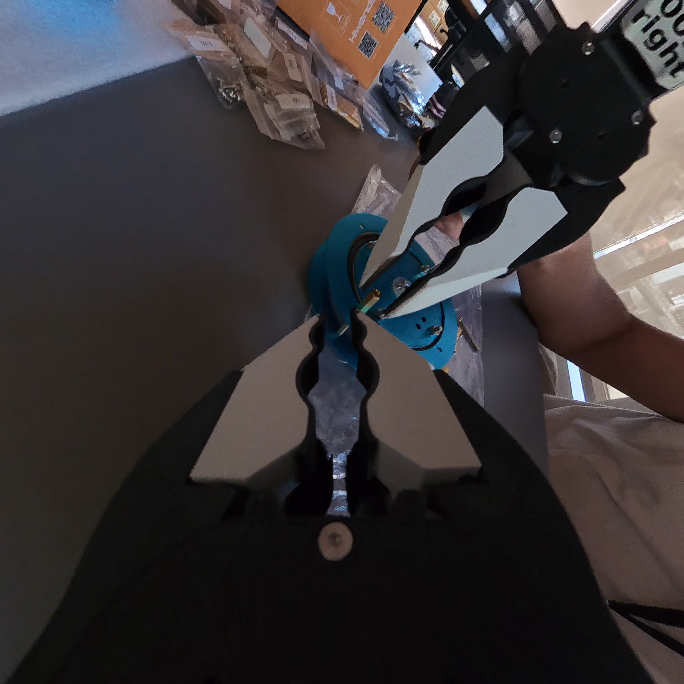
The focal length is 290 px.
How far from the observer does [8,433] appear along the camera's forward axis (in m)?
0.091

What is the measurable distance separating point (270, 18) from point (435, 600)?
0.418 meters

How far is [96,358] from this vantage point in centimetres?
11.1

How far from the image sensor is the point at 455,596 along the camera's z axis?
44 mm

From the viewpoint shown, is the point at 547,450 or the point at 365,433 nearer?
the point at 365,433

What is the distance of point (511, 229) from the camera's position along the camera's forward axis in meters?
0.142

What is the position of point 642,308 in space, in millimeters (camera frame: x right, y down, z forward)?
(1938, -215, 1849)

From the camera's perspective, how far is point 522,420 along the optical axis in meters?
0.282

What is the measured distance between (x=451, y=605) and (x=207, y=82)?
0.930ft

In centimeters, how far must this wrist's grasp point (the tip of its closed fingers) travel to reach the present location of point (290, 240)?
7.2

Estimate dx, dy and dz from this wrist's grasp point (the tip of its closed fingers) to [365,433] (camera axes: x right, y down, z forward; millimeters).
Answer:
(6, 38, -79)

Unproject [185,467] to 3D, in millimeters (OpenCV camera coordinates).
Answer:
(-36, 29, 65)

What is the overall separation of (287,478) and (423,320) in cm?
15.7

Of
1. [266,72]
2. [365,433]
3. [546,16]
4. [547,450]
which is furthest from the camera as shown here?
[546,16]

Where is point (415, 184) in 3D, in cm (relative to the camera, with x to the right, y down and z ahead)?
(3.5, -7.6, 13.8)

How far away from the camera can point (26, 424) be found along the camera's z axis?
0.094 metres

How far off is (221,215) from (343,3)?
0.932 feet

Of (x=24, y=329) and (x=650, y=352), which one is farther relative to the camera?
(x=650, y=352)

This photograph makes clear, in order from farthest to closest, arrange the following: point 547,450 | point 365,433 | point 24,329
point 547,450, point 24,329, point 365,433

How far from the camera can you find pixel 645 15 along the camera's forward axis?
0.118m

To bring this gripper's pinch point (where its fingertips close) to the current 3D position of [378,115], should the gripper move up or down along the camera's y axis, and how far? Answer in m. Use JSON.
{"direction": "up", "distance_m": 0.239}

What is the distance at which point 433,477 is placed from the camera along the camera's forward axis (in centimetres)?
6.4

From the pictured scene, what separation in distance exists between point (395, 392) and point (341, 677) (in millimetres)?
59

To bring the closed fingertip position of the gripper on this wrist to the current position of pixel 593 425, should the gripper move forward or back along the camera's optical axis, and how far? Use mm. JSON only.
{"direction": "forward", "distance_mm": 240}

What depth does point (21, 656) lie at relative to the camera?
0.079m

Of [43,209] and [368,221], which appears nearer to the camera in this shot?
[43,209]

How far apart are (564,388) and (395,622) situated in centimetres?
201.8
